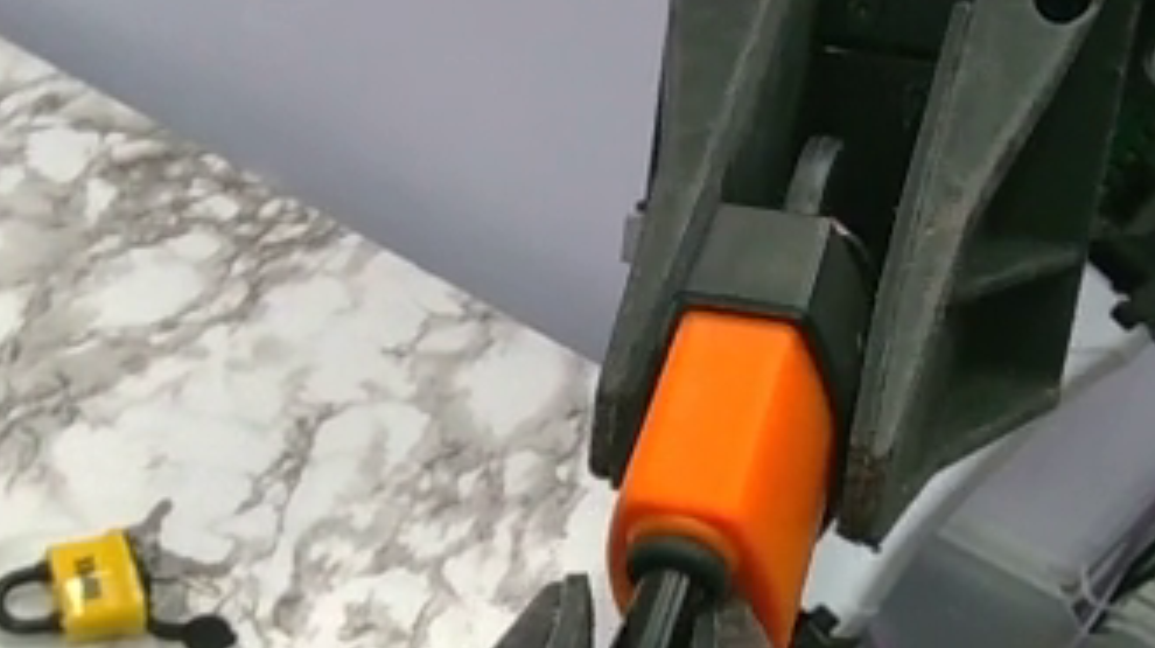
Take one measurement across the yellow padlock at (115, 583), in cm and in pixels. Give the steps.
Actual span ≈ 5.0 cm
Endpoints: (109, 640), (121, 532)
Span in pixels = √((121 - 109)² + (640 - 532)²) = 109 px
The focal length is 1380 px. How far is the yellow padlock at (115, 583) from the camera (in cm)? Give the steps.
Distance = focal length · actual span / span in pixels = 1380 · 5.0 / 109 = 63.3 cm
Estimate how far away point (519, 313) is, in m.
0.967
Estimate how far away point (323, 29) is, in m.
0.870
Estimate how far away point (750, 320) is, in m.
0.162
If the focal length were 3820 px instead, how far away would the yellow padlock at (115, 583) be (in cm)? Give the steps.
Distance = focal length · actual span / span in pixels = 3820 · 5.0 / 109 = 175.2 cm
